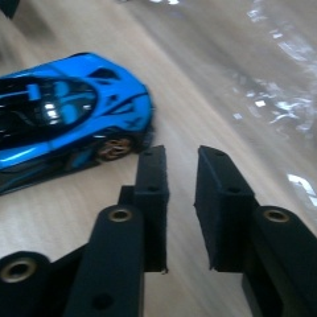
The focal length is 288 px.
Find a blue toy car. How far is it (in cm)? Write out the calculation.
Position in the image: (7, 126)
Edges: (1, 77), (18, 189)
Span in the image = sqrt((18 - 1)**2 + (189 - 77)**2) = 113 px
True span ~ 6.0 cm
Depth = focal length * true span / span in the image = 288 * 6.0 / 113 = 15.3 cm
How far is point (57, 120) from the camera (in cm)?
14.6
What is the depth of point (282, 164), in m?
0.167
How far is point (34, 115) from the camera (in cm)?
14.5
